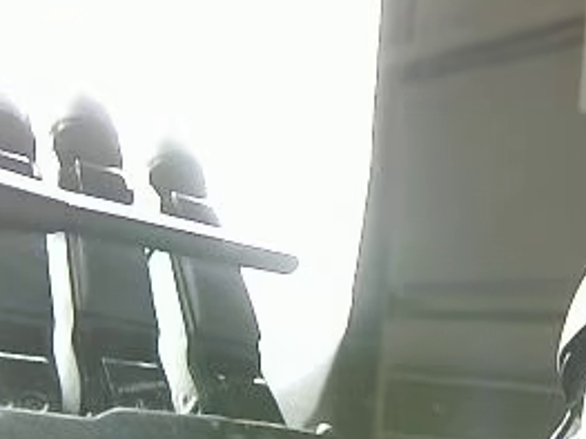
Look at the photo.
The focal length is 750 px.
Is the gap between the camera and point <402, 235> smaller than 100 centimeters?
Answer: Nope.
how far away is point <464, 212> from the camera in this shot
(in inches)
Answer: 98.7 inches.
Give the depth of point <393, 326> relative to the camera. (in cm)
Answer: 262.4 centimeters.
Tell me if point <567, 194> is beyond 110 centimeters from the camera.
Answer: Yep.
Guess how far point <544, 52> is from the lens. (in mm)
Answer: 2409 millimeters.
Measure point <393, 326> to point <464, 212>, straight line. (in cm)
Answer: 46.0 centimeters.
